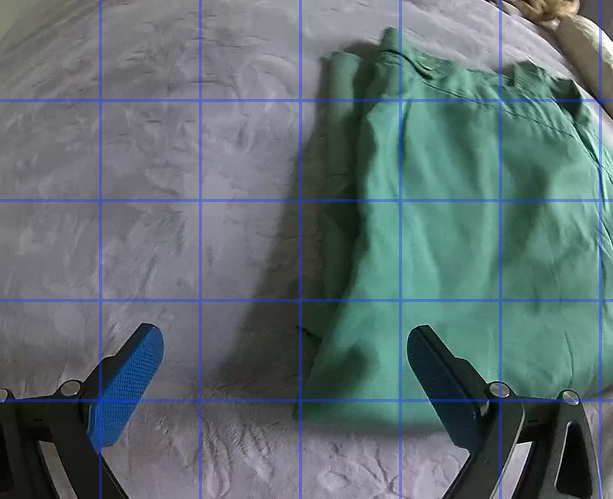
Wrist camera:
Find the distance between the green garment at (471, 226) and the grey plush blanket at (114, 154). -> approx. 0.252m
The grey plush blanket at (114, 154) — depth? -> approx. 0.158m
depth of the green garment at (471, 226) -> approx. 0.186m
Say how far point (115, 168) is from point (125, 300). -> approx. 0.087m
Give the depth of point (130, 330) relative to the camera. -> approx. 0.134m
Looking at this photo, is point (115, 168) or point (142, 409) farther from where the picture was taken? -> point (115, 168)
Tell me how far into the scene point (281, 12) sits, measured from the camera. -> approx. 0.231m
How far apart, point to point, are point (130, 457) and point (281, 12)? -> approx. 0.390m
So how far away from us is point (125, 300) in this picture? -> approx. 0.138m
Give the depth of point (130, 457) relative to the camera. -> approx. 0.110m
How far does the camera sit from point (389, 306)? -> approx. 0.147m
